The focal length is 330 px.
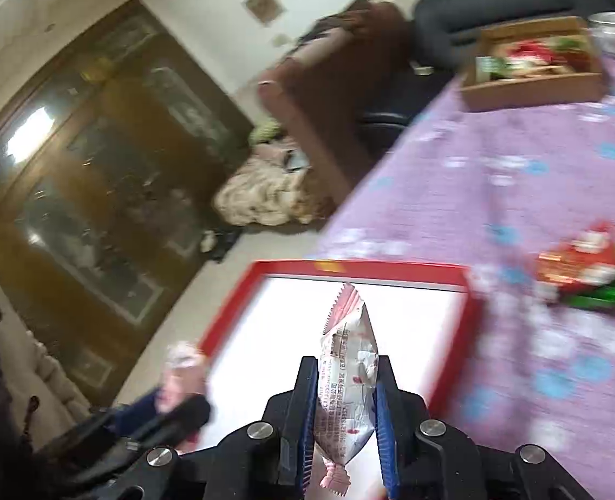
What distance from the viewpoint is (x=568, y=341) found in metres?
0.152

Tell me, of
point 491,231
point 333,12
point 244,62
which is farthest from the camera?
point 244,62

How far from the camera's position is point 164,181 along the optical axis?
2847mm

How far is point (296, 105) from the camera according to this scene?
4.059 ft

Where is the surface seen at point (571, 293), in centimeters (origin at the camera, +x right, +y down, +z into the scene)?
(16.0, 2.3, 15.6)

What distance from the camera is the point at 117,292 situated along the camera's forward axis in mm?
2646

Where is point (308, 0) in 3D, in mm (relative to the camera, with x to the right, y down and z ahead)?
(-43, -1675, 1773)

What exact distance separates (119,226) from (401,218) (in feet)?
9.567

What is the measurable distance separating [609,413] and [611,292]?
0.071 meters

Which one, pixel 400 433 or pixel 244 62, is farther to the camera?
pixel 244 62

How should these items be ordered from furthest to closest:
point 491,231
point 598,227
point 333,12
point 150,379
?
point 150,379
point 333,12
point 491,231
point 598,227

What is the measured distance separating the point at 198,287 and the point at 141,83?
2.016m

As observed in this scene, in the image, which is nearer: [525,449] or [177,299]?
[525,449]

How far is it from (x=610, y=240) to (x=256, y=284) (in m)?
0.352

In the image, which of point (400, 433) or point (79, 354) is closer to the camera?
point (400, 433)

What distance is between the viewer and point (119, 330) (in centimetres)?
265.9

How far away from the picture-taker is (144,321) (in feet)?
9.152

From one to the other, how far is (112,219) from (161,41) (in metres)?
1.795

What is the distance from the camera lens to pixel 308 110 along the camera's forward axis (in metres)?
1.270

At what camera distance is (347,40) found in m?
1.278

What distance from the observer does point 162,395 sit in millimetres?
170

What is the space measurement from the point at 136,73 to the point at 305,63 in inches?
90.01

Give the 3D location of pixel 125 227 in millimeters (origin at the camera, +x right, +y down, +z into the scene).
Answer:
(-1630, -228, 2671)
